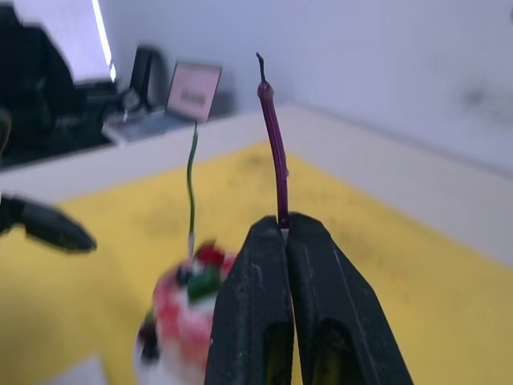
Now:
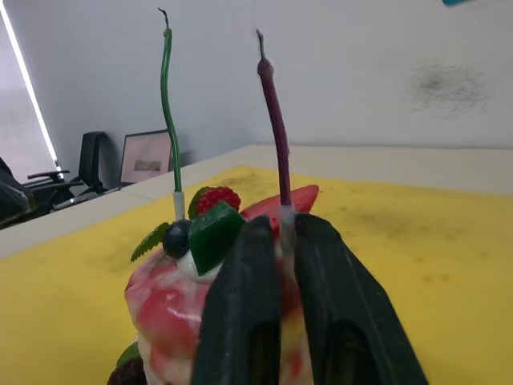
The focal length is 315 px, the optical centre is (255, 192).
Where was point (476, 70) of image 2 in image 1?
out of view
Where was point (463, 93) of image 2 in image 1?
[500, 117]
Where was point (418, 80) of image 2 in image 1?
[461, 91]
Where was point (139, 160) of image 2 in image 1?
[186, 91]
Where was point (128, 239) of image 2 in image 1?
[162, 204]
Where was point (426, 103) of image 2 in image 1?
[462, 115]
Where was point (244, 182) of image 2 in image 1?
[267, 165]
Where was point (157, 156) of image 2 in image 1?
[203, 91]
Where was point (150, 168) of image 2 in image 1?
[195, 100]
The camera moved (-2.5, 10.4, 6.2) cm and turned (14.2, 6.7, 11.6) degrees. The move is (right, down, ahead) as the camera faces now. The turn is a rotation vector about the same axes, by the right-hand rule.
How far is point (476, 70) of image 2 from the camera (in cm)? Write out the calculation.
Match in image 1: out of view, so can't triangulate
Depth by eye ≈ 49.4 cm
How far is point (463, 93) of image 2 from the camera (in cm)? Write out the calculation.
Match in image 1: (500, 117)
Lens distortion: small
Without the rotation = (500, 117) rotated by (-14.2, -6.7, -11.6) degrees = (427, 160)
Shift in y = 160 - 93 = 67 px
Pixels from centre = 160 - 192 = -32 px
Depth = (focal length * move down - pixels from centre * move ahead) / shift = (315 * 10.4 - (-32) * 6.2) / 67 = (3276 - (-198.4)) / 67 = 3474.4 / 67 = 51.9 cm
